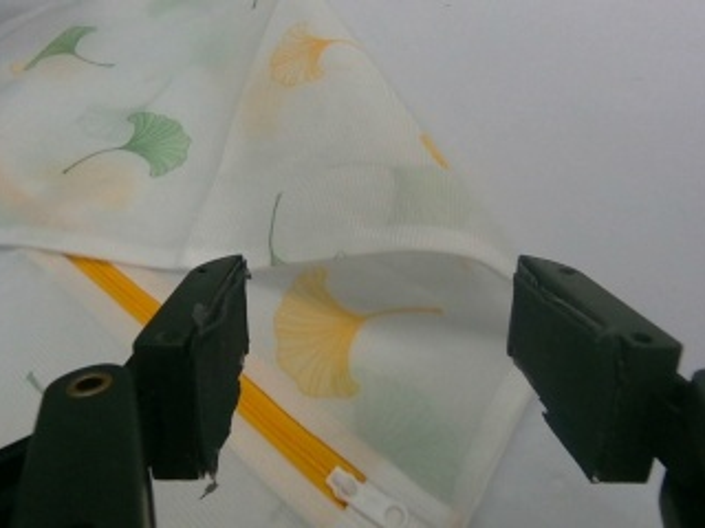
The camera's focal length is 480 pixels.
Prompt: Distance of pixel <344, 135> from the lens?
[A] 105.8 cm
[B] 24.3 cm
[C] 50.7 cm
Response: B

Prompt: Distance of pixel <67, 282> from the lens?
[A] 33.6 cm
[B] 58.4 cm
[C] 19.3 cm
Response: C

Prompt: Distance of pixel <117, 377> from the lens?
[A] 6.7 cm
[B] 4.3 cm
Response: A

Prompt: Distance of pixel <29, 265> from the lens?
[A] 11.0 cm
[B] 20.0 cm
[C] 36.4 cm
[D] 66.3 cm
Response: B

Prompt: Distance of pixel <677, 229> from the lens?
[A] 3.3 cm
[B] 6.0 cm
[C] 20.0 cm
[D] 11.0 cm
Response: C

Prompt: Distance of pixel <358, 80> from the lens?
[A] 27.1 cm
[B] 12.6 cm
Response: A

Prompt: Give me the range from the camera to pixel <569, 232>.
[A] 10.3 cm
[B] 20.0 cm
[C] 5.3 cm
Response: B

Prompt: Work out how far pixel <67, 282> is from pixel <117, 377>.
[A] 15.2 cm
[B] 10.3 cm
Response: A

